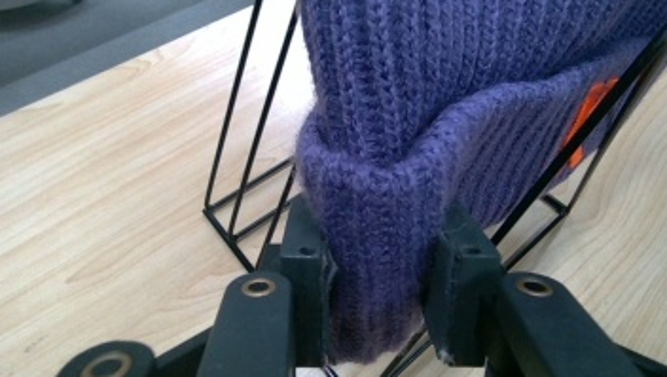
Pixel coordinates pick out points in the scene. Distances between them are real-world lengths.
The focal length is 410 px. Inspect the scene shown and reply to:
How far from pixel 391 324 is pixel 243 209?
20.4 centimetres

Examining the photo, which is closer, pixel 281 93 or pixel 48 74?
pixel 281 93

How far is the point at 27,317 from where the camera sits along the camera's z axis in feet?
0.773

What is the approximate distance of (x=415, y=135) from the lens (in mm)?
75

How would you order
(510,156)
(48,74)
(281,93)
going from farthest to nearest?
(48,74) > (281,93) > (510,156)

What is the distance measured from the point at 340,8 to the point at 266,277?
0.151 ft

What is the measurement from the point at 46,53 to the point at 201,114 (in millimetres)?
1338

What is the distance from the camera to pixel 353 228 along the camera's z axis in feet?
0.251

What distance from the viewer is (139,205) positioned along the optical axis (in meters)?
0.282

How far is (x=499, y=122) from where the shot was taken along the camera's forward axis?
0.084 m

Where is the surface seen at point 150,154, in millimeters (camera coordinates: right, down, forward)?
(-139, -26, 310)

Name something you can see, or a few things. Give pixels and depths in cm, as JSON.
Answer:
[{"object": "purple beanie", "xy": [457, 95], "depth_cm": 7.8}]

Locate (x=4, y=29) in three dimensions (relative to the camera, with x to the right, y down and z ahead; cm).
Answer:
(-112.8, -54.6, 140.0)

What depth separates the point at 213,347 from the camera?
0.056 meters

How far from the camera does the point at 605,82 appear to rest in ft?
0.313

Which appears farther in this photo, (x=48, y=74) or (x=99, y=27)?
(x=99, y=27)

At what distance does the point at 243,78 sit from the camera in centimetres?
36.2

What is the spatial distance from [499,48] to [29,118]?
14.99 inches
